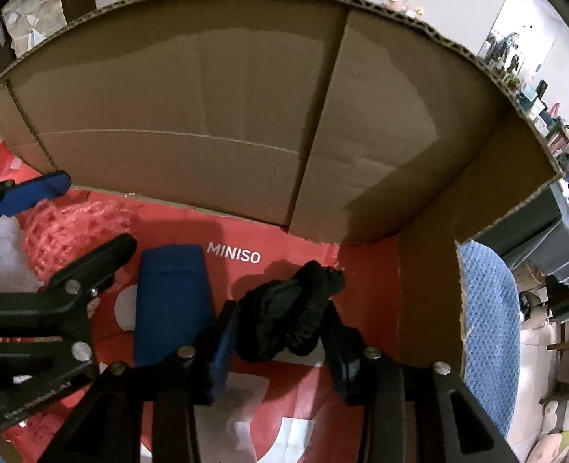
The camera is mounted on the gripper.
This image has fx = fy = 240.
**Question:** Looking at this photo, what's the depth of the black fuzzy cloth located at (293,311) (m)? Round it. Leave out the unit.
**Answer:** 0.11

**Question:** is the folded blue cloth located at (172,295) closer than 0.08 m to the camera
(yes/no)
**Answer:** no

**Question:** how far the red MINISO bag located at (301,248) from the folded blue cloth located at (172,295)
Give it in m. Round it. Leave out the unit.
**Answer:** 0.09

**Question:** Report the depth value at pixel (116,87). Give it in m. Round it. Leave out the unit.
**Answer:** 0.08

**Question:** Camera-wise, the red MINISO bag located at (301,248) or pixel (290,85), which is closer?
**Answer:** pixel (290,85)

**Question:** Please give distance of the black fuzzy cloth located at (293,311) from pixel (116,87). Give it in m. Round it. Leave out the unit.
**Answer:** 0.14

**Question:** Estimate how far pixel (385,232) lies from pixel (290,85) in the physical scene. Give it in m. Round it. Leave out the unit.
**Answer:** 0.10

